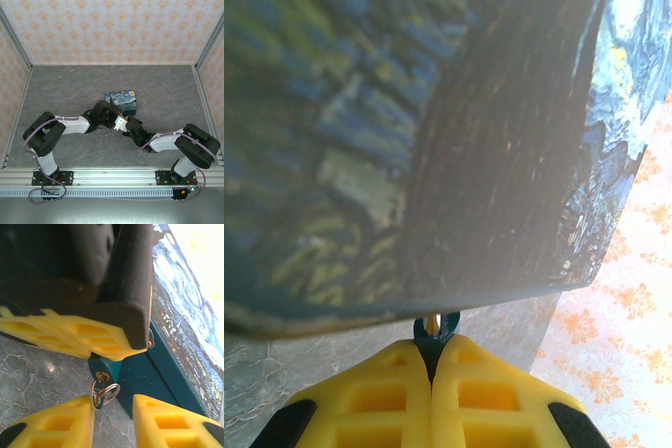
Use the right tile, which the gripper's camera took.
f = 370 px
For alignment with the padlock @ (435, 328), what lateral step should the arm take?
=> Right by 0.1 centimetres.
Robot, how far up or down in your own frame do you need to shift to line up with the padlock @ (435, 328)?
=> Up by 1.1 centimetres.
